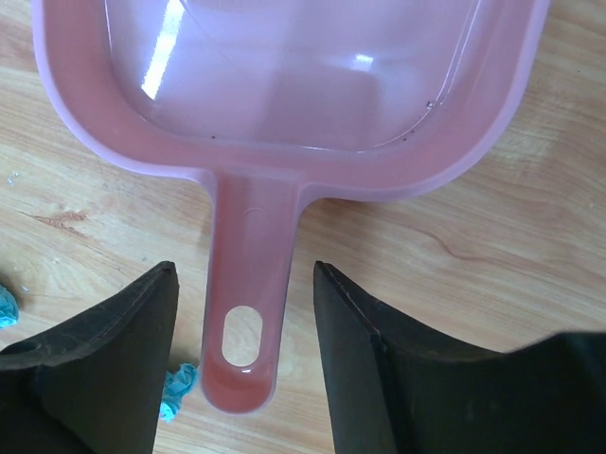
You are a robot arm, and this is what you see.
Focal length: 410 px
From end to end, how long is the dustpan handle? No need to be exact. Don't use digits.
eight centimetres
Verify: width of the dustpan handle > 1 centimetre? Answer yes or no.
yes
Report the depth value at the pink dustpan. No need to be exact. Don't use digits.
fourteen centimetres
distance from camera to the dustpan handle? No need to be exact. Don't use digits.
twelve centimetres
